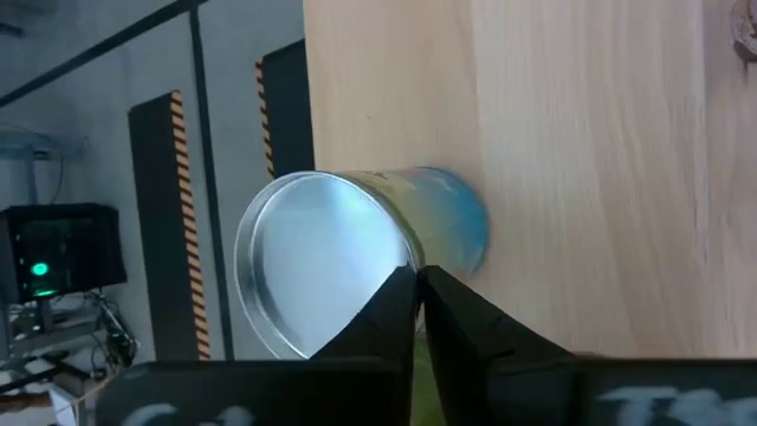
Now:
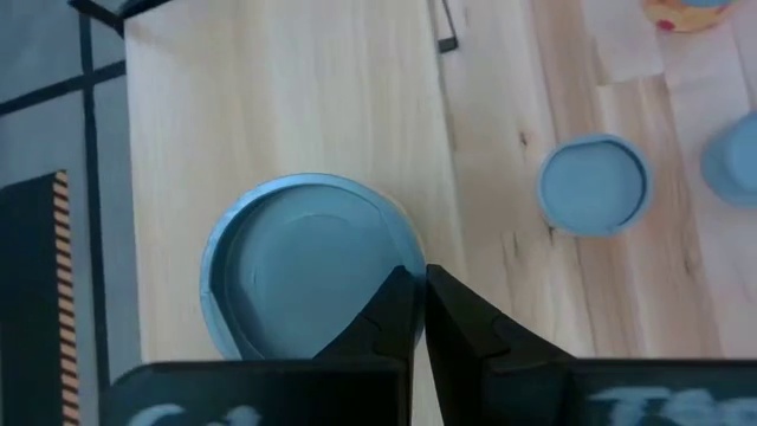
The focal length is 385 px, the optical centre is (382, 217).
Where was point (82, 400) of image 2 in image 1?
[205, 291]
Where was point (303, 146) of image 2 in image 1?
out of view
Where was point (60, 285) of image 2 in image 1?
[182, 195]
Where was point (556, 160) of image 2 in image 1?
out of view
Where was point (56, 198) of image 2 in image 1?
[173, 116]
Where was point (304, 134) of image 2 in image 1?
out of view
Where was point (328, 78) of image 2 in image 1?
out of view
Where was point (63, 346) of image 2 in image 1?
[188, 246]
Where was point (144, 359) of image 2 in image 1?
[320, 168]
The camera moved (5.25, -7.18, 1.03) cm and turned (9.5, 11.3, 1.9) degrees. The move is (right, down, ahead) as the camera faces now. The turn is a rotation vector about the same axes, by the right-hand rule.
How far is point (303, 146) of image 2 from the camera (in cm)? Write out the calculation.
Same point in image 1: out of view, so can't triangulate
Depth by eye ≈ 19.9 cm
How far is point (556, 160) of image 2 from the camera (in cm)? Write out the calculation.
Same point in image 1: out of view, so can't triangulate
Depth by eye ≈ 24.5 cm
